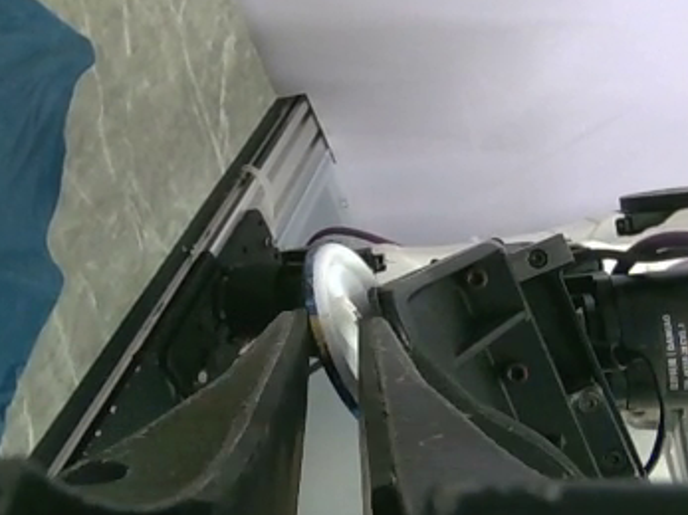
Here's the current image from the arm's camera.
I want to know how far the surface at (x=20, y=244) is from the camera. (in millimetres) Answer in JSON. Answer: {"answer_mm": 473}
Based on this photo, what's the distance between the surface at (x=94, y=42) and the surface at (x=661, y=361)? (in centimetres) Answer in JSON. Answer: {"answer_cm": 45.0}
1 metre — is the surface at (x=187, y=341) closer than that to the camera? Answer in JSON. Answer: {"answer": true}
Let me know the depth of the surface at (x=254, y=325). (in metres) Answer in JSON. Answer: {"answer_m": 0.646}
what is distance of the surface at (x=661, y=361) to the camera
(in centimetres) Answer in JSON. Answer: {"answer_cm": 29.7}
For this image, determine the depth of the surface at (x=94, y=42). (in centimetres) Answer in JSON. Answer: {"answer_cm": 56.4}
